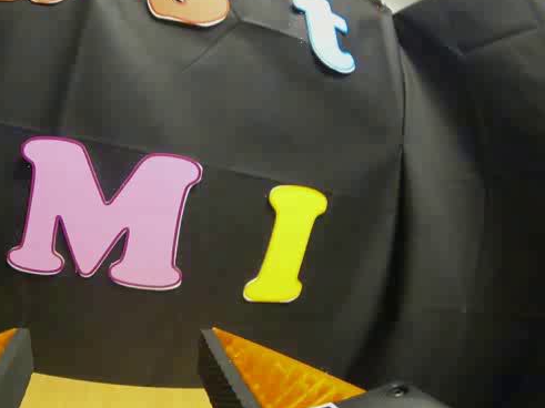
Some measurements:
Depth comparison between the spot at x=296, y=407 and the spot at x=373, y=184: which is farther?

the spot at x=373, y=184

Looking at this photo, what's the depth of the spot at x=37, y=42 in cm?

55.0 centimetres

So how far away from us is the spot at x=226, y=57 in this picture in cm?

76.6 centimetres

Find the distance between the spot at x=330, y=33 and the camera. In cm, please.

93.1 centimetres

